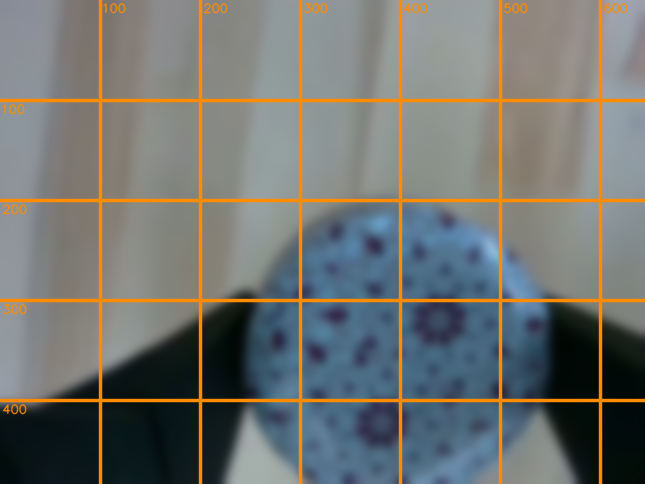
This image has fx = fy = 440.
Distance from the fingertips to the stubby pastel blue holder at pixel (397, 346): 1.0 inches.
